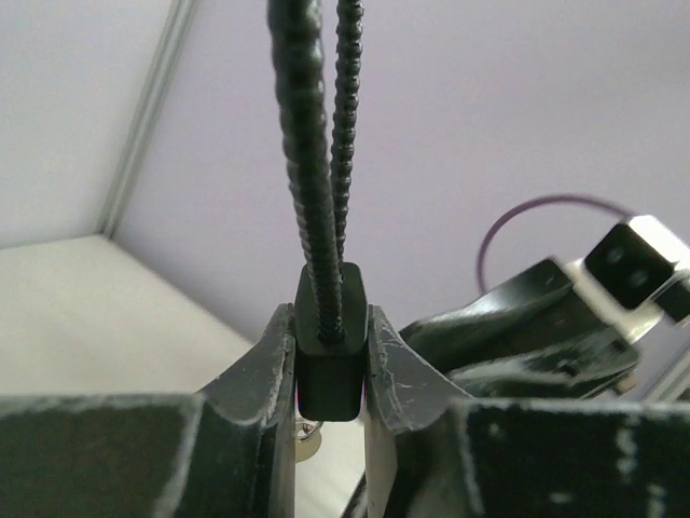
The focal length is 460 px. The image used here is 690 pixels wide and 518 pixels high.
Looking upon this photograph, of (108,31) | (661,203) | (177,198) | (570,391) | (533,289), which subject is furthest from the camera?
(177,198)

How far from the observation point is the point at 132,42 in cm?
81.9

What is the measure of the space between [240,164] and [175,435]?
0.904 meters

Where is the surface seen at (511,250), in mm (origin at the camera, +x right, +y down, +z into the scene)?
(274, -13, 764)

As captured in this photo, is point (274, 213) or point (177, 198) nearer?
point (274, 213)

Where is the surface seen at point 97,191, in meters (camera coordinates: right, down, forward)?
(-0.507, -0.138, 0.943)

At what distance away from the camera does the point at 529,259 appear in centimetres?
75.6

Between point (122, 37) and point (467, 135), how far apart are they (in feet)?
2.016

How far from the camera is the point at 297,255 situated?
2.942 feet

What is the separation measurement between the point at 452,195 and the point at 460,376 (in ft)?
2.024

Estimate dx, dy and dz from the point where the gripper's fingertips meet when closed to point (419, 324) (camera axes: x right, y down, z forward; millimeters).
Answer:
(37, 11, 60)

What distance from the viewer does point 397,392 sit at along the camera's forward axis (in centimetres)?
8.4

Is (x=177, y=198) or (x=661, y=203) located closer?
(x=661, y=203)

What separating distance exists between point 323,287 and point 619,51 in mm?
760

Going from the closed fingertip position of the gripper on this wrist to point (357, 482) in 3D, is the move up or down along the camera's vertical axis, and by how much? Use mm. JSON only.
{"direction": "down", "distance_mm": 327}

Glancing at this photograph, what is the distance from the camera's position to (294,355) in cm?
11.3

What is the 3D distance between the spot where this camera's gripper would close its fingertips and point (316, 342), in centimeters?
3.7

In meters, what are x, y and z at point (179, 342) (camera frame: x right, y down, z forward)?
(-0.290, 0.146, 0.809)

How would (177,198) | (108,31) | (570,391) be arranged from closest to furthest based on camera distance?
(570,391) → (108,31) → (177,198)

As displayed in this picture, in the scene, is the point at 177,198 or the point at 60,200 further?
the point at 177,198

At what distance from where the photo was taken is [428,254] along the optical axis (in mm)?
812

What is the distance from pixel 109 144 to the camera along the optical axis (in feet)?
2.961

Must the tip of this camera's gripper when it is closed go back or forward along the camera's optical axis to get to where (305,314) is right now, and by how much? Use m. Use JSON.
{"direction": "back", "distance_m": 0.031}

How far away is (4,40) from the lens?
63.5 centimetres

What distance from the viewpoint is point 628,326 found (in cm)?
25.5

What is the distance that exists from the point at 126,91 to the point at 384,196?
1.728 ft

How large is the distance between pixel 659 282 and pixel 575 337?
0.172 ft
